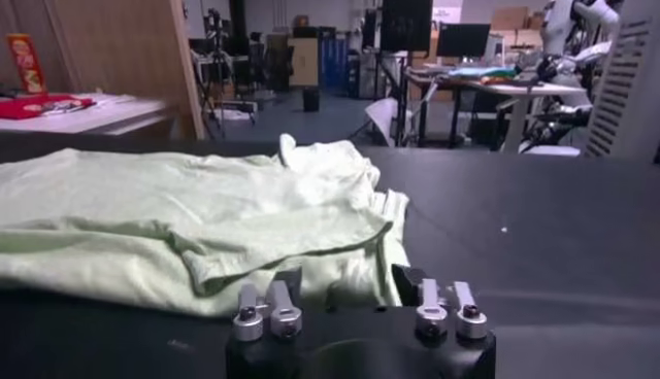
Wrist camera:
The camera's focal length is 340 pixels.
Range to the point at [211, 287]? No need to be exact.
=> Approx. 0.26 m
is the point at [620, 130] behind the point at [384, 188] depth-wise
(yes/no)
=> Yes
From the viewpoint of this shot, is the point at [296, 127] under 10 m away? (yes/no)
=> Yes
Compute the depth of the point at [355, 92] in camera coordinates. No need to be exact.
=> Approx. 6.22 m
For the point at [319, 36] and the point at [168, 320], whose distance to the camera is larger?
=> The point at [319, 36]
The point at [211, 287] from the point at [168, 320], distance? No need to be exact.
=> Approx. 0.04 m
